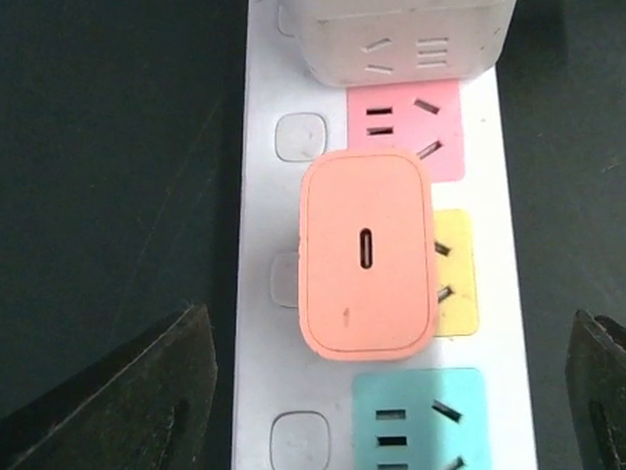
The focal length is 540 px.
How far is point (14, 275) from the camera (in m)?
0.186
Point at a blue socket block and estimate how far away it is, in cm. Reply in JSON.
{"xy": [419, 419], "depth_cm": 13.6}
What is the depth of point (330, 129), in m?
0.161
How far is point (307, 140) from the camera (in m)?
0.160
